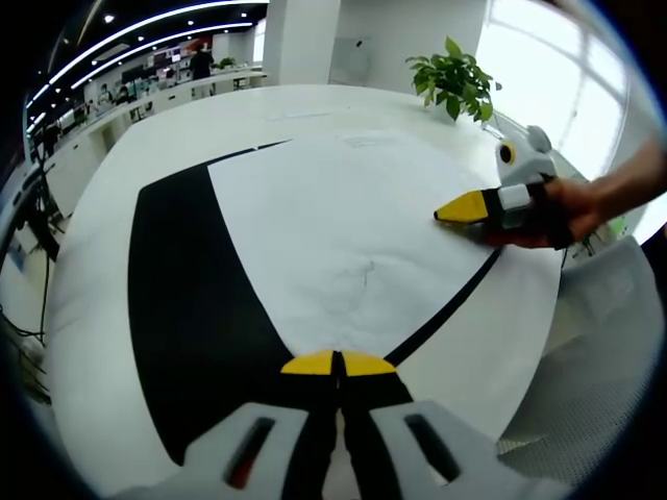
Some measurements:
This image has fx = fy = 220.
<question>Looking at this photo, what's the depth of point (317, 181) (cm)? Return JSON.</question>
<answer>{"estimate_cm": 23.3}</answer>
<question>whats closer to the camera point (442, 86) or point (217, 147)
Return JSON.</question>
<answer>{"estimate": "point (217, 147)"}</answer>
<question>Which object has the greater depth, point (412, 123) or point (291, 142)? Return JSON.</question>
<answer>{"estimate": "point (412, 123)"}</answer>
<question>Which sits in front relative to the camera, point (197, 232) or point (396, 135)? Return JSON.</question>
<answer>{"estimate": "point (197, 232)"}</answer>
